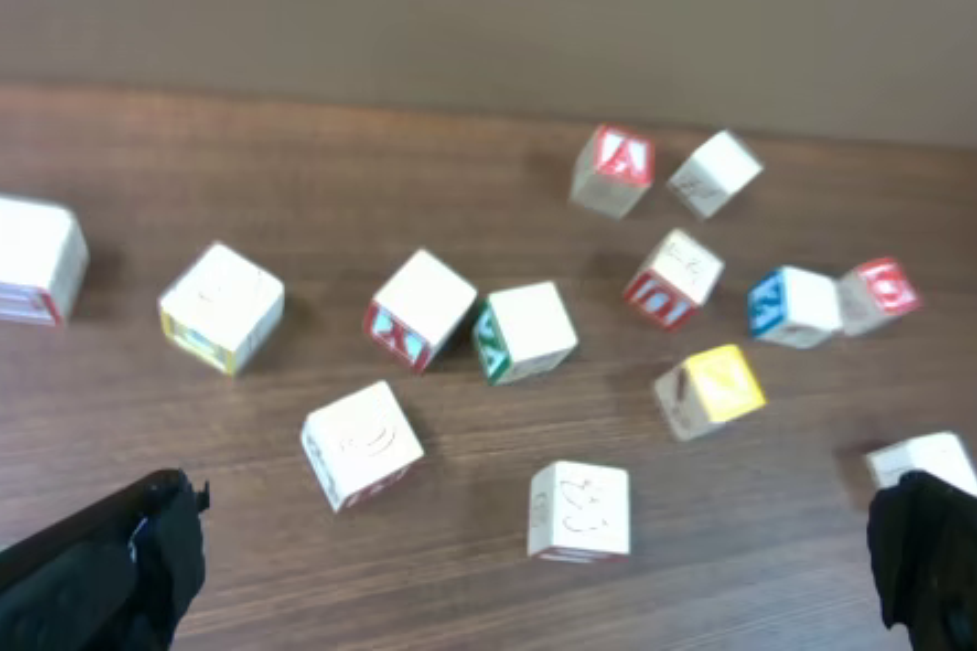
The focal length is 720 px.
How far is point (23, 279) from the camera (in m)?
0.23
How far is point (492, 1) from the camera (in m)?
0.31
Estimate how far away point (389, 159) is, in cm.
33.9
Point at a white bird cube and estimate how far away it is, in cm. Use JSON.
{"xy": [12, 263], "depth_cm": 23.1}
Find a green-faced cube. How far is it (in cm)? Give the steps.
Pixel: (528, 340)
Opposite edges: (476, 345), (567, 317)
Apparent size = √((567 − 476)² + (345 − 317)²) = 95 px
True size ≈ 4.0 cm
Distance = focal length × true size ÷ apparent size = 720 × 4.0 ÷ 95 = 30.3 cm
